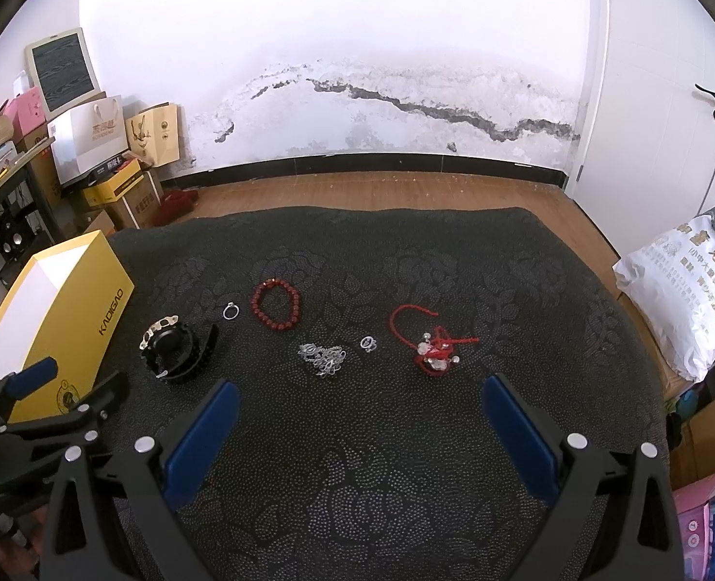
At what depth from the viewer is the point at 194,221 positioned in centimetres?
46.0

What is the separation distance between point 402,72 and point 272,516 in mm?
1569

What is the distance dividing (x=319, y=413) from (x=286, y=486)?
0.069 metres

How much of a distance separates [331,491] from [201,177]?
1.806 metres

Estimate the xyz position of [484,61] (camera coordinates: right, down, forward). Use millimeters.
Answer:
(611, -1125, 1028)

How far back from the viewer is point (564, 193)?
1.411 m

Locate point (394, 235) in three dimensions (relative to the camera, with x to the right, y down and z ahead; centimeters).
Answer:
(4.9, -7.3, 38.9)

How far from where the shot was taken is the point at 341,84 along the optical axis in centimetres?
117.9

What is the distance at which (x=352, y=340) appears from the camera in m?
0.280

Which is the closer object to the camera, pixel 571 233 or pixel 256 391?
pixel 256 391

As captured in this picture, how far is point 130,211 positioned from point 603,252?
7.568 ft

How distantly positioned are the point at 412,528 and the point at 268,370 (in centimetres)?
18.6

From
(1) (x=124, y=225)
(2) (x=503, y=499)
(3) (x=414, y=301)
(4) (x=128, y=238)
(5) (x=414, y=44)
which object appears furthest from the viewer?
(1) (x=124, y=225)

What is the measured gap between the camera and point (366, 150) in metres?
1.442

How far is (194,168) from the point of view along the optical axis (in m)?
1.463

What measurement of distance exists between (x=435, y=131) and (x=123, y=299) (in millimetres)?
1507

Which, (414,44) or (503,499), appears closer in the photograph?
(503,499)

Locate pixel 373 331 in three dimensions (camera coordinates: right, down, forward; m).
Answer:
(0.015, 0.040, 0.287)

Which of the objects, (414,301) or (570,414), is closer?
(570,414)

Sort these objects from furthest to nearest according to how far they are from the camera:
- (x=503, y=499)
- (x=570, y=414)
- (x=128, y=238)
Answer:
(x=128, y=238), (x=570, y=414), (x=503, y=499)

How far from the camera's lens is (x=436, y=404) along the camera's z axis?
0.232m

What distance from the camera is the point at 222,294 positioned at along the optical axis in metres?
0.329

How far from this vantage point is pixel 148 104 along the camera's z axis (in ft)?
3.641
